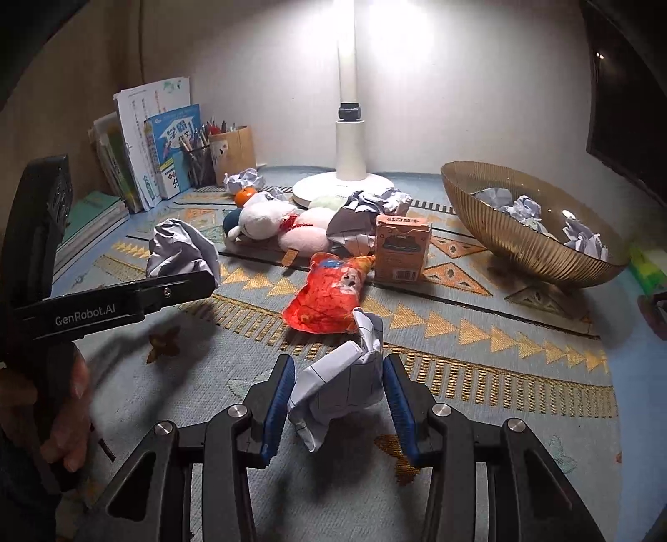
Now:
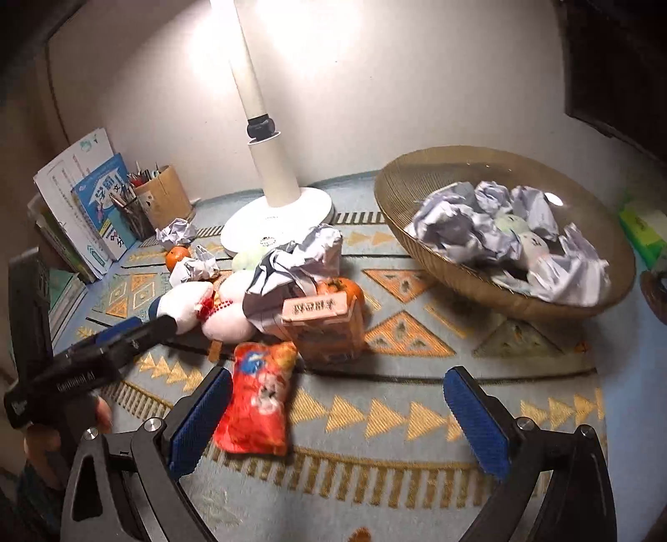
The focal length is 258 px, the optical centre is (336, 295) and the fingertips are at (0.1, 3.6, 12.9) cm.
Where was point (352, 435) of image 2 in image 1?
[413, 334]
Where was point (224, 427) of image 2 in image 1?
[294, 310]
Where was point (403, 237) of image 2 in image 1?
[465, 199]
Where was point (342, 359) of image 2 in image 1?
[406, 278]
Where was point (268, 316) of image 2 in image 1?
[350, 234]
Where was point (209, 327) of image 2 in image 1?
[289, 237]
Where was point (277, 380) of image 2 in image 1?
[357, 275]
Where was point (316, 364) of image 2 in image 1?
[382, 281]
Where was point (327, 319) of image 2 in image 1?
[413, 228]
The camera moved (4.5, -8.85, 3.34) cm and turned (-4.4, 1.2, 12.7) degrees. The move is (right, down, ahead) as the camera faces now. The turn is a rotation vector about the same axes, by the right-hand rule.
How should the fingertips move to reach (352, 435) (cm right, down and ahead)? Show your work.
In image 1: (413, 334)
Lens distortion: too large to triangulate
Estimated depth ≈ 14.8 cm
Right of the camera ≈ 1.0 cm
Down from the camera ≈ 9.0 cm
From the fingertips = (right, down, depth) - fingertips = (1.0, 9.0, 14.8) - (0.1, 3.6, 12.9) = (0.9, 5.4, 1.9) cm
Would closing now pinch that exact spot? no
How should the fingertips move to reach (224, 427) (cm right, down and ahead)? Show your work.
In image 1: (294, 310)
Lens distortion: too large to triangulate
Estimated depth ≈ 15.0 cm
Right of the camera ≈ -7.8 cm
Down from the camera ≈ 9.2 cm
From the fingertips = (right, down, depth) - fingertips = (-7.8, 9.2, 15.0) - (0.1, 3.6, 12.9) = (-7.9, 5.6, 2.1) cm
Would closing now pinch that exact spot? no
